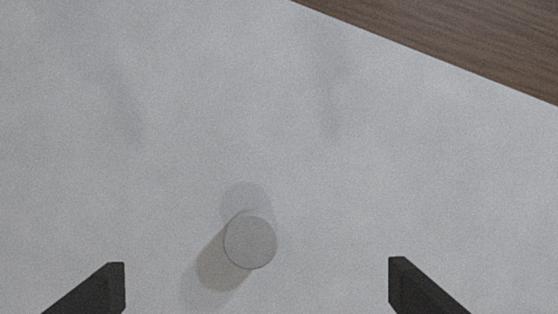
camera-to-cylinder at (251, 239) distance	22.5 cm
camera-to-spot at (178, 112) distance	25.3 cm
camera-to-spot at (227, 81) distance	25.4 cm
camera-to-spot at (353, 38) distance	25.6 cm
